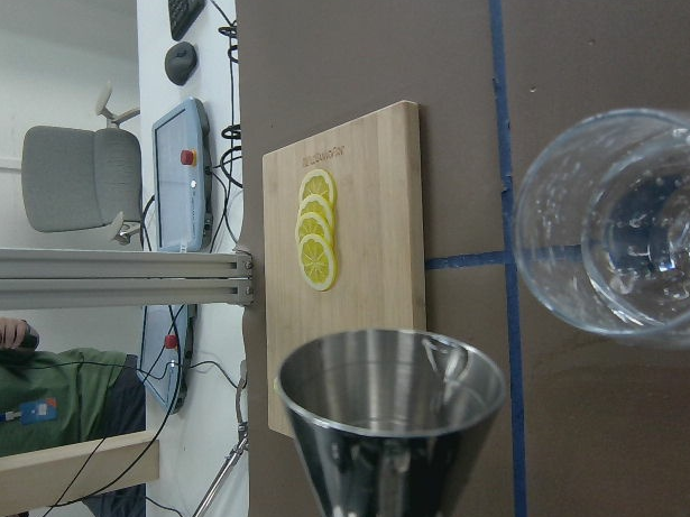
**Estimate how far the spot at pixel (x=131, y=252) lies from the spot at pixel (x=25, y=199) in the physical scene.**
Approximately 167.6 cm.

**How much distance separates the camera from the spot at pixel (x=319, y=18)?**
57.5 cm.

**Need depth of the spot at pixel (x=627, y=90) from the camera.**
Close to 32.9 cm.

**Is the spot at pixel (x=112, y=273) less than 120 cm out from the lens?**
yes

